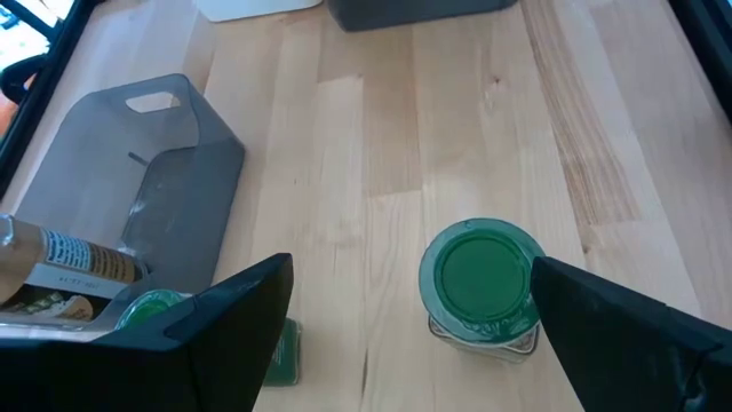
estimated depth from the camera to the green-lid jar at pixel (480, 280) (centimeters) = 12.8
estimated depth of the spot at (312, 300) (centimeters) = 26.1
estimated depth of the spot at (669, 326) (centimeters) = 6.3
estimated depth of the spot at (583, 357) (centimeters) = 8.2
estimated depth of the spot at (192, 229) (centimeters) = 27.5
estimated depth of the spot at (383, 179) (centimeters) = 28.4
